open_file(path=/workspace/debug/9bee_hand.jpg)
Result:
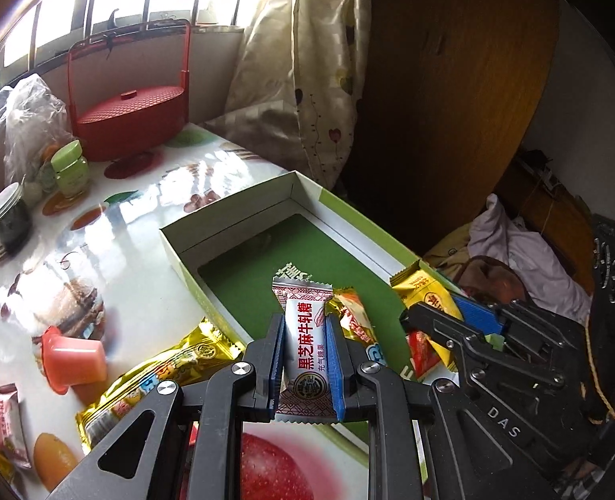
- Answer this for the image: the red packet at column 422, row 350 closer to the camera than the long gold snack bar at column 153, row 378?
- no
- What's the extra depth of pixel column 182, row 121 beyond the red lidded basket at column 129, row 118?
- 0.11 m
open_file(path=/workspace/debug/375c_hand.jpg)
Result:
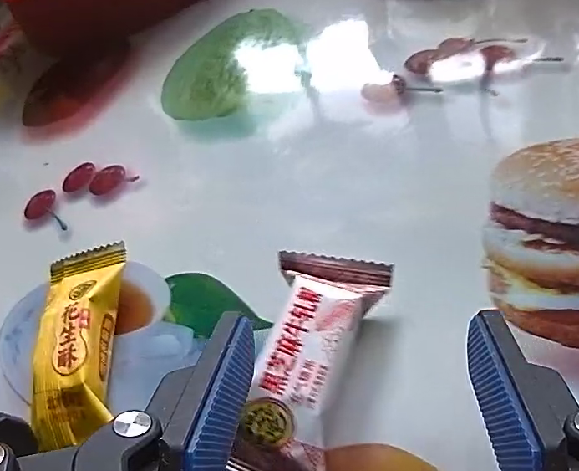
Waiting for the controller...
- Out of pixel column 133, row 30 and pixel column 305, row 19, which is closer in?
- pixel column 305, row 19
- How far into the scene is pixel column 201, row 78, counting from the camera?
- 0.25 m
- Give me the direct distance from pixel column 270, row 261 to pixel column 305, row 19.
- 0.15 m
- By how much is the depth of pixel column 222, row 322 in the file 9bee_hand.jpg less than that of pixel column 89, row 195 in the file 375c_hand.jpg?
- 0.10 m
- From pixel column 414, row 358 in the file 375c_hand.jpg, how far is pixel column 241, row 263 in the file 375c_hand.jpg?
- 0.07 m
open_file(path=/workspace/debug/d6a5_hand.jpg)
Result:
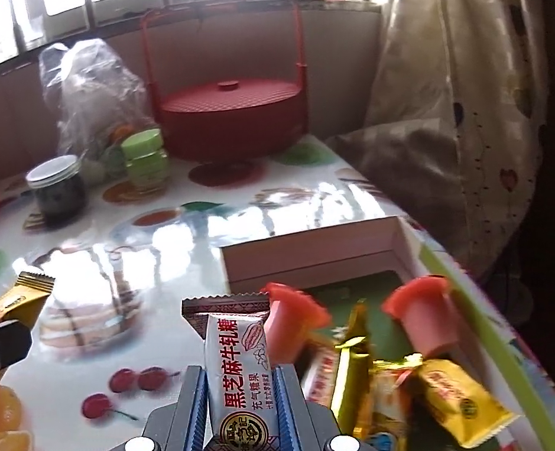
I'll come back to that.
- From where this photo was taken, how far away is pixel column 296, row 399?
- 0.09 m
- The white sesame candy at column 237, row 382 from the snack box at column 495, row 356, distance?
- 0.17 m
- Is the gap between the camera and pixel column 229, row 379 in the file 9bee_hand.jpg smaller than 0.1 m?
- yes
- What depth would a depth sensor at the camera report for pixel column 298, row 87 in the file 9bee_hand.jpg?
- 0.50 m
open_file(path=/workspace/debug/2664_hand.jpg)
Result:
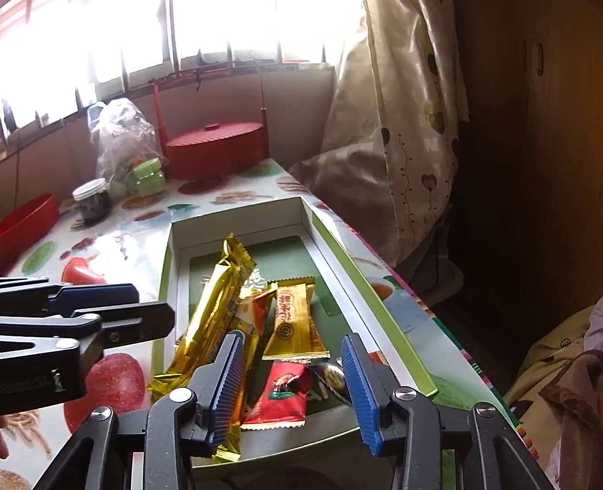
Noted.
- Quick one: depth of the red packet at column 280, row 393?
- 0.13 m
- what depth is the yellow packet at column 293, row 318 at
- 0.18 m
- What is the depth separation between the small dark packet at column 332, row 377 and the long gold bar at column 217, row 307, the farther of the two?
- 0.04 m
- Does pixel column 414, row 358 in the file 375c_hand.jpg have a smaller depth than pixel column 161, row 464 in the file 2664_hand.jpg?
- no
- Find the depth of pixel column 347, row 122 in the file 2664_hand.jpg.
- 0.72 m
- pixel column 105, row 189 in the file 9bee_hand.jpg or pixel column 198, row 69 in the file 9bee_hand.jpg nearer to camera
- pixel column 105, row 189 in the file 9bee_hand.jpg
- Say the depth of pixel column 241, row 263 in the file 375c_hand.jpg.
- 0.18 m
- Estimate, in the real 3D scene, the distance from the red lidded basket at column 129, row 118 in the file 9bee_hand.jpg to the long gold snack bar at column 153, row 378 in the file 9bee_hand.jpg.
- 0.35 m
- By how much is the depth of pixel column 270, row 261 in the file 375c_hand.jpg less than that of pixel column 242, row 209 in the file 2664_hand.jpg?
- 0.12 m
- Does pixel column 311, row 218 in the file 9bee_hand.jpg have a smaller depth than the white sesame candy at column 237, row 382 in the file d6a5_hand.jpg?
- no
